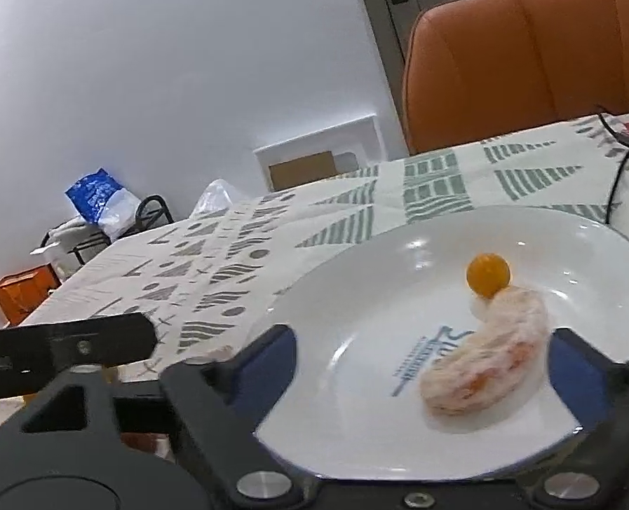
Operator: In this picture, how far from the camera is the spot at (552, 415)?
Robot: 0.195m.
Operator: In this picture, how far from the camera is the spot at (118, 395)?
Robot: 0.088m.
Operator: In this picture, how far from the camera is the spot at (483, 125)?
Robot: 0.732m.
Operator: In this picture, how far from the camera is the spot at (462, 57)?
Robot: 0.731m.
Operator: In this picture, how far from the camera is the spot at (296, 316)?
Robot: 0.305m.
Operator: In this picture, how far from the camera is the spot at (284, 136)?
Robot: 1.873m.
